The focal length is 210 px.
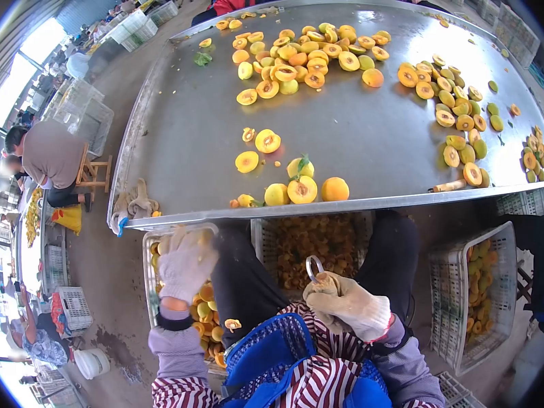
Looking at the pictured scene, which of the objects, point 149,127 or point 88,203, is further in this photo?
point 88,203

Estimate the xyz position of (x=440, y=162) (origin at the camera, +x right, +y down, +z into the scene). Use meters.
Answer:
(0.443, -0.109, 0.406)

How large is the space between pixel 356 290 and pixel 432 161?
412mm

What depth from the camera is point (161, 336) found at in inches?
10.20

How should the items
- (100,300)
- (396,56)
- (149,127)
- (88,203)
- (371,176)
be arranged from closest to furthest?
(371,176) < (396,56) < (149,127) < (100,300) < (88,203)

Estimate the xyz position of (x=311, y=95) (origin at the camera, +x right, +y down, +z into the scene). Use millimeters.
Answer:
(116, -317, 545)

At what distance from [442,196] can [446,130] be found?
0.249m

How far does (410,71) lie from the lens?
0.434 m

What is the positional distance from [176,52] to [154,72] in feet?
0.592

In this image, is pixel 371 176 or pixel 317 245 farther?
pixel 317 245

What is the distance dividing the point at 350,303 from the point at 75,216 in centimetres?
192.7

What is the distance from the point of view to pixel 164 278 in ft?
1.051

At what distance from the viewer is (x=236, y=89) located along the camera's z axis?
61.4 cm

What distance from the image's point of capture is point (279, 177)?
0.504m

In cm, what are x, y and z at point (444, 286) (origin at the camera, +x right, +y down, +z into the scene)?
(68.3, 32.3, 56.1)

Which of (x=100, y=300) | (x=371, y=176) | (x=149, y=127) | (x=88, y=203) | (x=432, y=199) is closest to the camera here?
(x=432, y=199)

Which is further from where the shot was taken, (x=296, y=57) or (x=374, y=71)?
(x=296, y=57)

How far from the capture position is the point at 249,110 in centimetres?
58.1

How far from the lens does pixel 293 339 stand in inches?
12.85

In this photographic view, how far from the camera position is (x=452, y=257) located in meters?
0.525

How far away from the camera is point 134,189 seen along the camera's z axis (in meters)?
0.598

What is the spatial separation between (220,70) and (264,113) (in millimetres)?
321

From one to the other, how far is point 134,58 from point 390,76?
311.8cm
